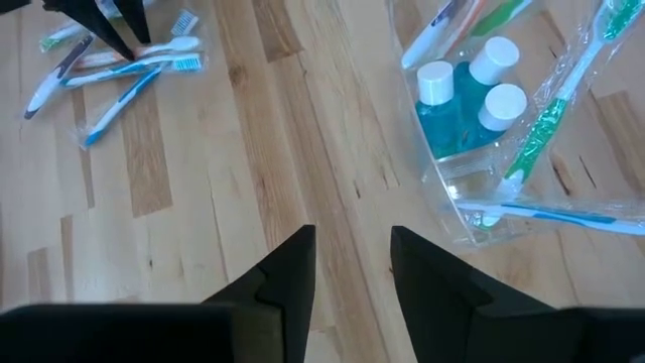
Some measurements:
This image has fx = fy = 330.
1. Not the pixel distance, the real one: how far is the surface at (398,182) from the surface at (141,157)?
10.5 inches.
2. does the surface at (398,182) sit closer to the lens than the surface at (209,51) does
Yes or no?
Yes.
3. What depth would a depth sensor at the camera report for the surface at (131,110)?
14.2 inches.
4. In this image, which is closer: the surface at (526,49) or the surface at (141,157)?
The surface at (526,49).
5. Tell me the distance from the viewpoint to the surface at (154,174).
13.4 inches.
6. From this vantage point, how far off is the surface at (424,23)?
12.4 inches.
